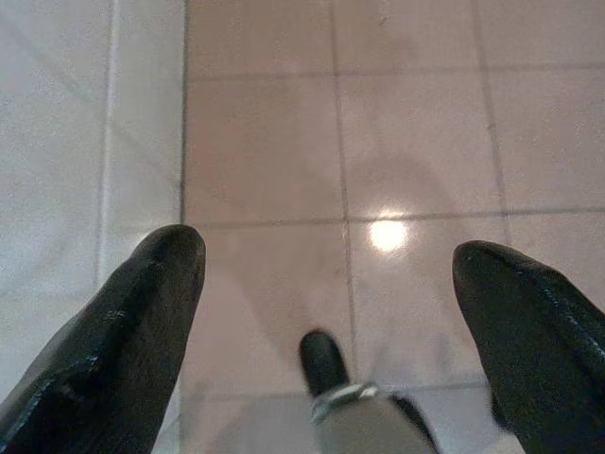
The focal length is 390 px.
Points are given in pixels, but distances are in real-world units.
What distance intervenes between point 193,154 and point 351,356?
0.444m

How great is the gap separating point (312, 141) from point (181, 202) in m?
0.256

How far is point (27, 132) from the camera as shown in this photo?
29.3 cm

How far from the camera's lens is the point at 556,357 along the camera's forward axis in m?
0.066

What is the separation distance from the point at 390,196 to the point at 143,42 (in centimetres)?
44.6

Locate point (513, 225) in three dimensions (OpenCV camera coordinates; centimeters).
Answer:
(36.5, -0.2, 67.0)

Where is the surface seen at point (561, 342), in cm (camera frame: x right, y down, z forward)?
(4.3, 2.0, 6.5)

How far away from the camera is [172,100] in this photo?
0.649 m

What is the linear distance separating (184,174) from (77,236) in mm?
350

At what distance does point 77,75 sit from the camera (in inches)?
14.08

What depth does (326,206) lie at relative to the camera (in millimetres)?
678

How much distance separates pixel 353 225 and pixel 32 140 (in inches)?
18.91

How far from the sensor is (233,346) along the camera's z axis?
63.8 cm

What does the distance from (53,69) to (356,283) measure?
501 mm

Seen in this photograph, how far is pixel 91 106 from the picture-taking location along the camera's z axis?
1.240 feet

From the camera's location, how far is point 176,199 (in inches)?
25.63

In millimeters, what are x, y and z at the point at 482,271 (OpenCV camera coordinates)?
(41, 10, 88)

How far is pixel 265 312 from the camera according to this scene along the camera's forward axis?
0.648 m
